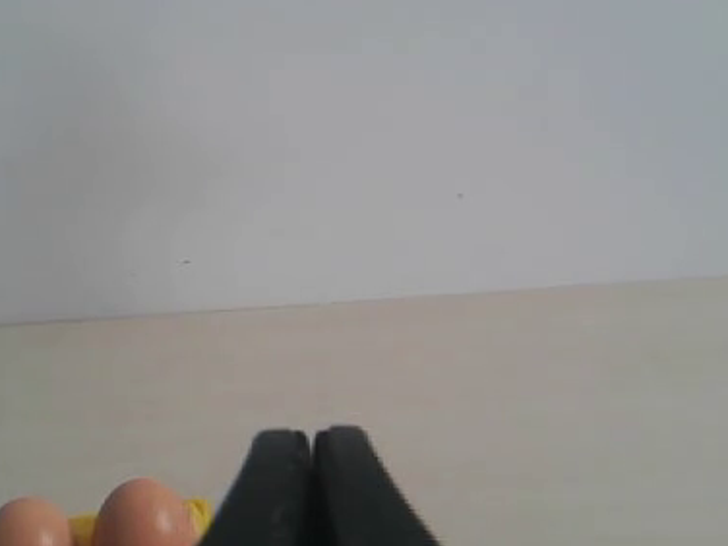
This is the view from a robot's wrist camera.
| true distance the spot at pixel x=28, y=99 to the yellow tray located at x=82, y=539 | 36.4 centimetres |
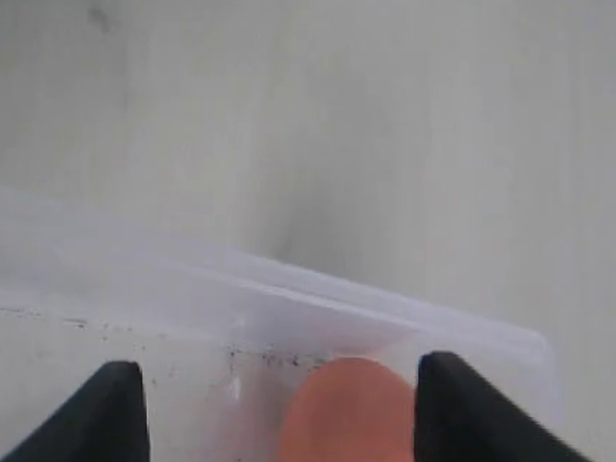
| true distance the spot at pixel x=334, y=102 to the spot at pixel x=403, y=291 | 7.0 centimetres |
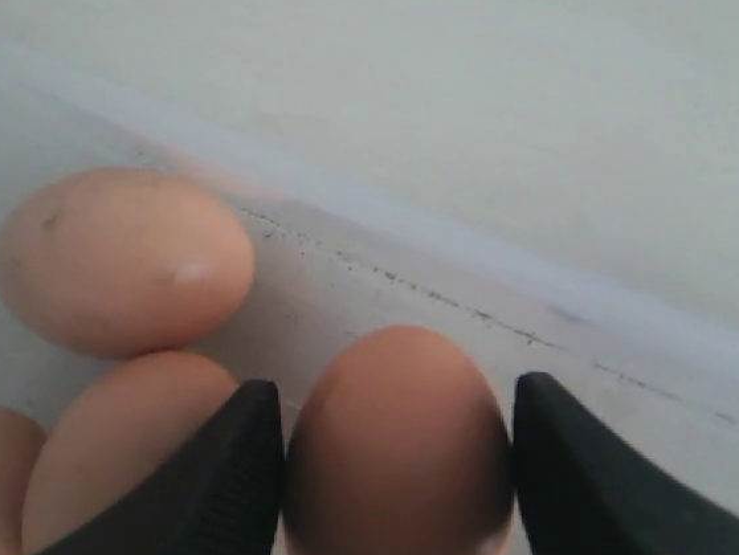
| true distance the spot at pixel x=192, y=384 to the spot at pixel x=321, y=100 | 8.6 centimetres |
